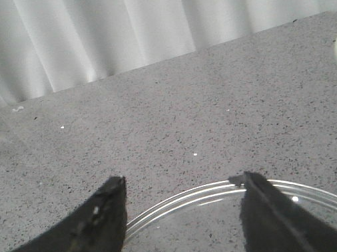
1. Would you say the surface at (334,244) is behind the grey countertop at (168,120), depth-wise, from the camera's view? (Y/N)
N
2. the depth at the surface at (168,195)?
Around 30.2 centimetres
3. the depth at the surface at (112,45)?
Around 58.3 centimetres
4. Find the distance between the surface at (1,85) and the camera.
Around 64.8 centimetres
5. camera to the surface at (223,232) distance pls
Around 24.7 centimetres
6. Is the surface at (234,82) set back farther from the camera than the surface at (0,237)? (Y/N)
Y
